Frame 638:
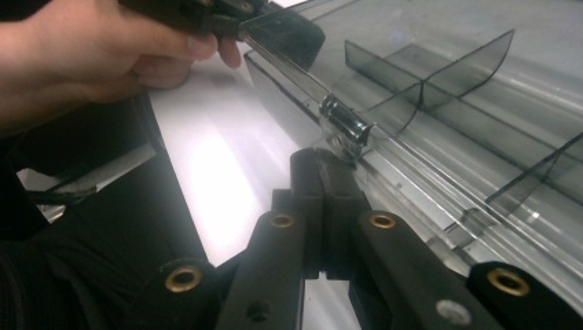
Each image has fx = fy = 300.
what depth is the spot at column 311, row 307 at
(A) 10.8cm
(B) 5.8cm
A
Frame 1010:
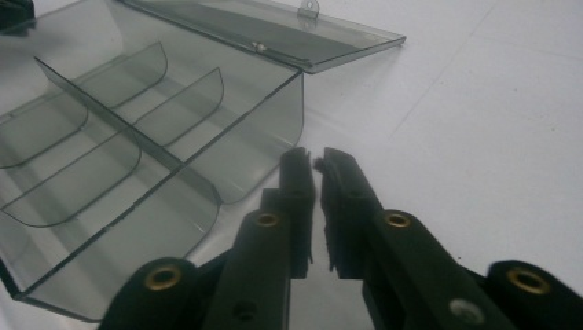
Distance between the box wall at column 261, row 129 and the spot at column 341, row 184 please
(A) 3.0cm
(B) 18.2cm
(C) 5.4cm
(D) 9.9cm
C
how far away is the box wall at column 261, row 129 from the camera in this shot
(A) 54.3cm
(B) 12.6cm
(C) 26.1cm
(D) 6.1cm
B
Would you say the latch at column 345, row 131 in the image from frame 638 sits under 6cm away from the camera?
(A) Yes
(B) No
B
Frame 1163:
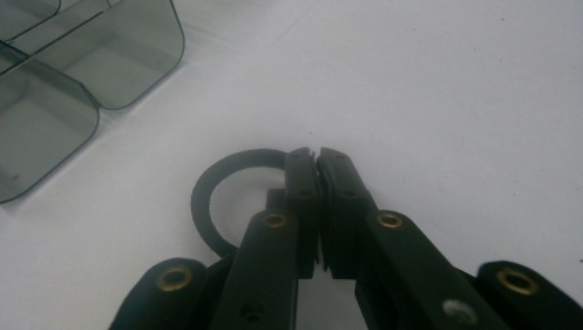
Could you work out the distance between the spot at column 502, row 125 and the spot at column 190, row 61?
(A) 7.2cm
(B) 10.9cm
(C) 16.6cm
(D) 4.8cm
C
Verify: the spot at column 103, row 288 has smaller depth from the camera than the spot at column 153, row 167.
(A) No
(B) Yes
B
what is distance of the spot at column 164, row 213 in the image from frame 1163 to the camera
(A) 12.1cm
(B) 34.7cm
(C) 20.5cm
A
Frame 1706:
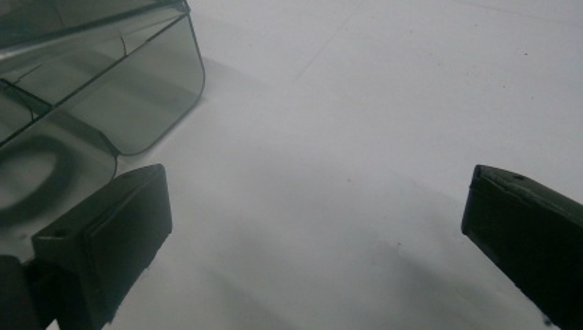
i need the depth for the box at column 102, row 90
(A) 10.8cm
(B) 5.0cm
A
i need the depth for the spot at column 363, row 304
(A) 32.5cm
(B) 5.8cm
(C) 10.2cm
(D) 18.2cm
C
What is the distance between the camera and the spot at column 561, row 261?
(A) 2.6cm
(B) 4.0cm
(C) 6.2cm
C
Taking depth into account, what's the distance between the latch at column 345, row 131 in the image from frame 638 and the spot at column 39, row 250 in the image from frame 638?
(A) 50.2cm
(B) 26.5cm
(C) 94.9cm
B
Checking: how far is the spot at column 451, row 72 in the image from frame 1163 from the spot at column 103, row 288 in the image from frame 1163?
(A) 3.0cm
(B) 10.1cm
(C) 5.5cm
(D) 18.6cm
D
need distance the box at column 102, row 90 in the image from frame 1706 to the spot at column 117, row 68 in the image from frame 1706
1.0cm
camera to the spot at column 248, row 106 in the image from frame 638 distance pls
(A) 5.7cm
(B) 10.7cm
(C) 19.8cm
C
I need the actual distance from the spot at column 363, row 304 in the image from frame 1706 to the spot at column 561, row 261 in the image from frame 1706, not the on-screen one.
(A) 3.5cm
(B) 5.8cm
B
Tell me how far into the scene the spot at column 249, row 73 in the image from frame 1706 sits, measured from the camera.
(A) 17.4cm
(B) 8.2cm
A
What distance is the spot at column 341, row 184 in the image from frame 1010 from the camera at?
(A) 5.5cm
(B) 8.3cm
B
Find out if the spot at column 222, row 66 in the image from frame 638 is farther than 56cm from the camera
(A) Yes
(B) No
B
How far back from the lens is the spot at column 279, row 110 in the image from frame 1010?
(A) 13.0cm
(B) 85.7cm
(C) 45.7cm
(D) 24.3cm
A
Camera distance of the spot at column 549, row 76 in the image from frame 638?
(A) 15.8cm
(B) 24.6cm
A
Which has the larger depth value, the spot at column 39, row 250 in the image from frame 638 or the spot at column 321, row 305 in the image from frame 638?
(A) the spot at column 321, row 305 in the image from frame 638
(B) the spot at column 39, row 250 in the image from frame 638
B
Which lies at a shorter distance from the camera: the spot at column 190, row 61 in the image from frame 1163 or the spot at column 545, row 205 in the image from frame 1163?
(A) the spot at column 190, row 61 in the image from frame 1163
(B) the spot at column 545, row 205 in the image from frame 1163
B
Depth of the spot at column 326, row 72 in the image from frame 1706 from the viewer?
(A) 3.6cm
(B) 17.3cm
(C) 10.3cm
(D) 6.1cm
B
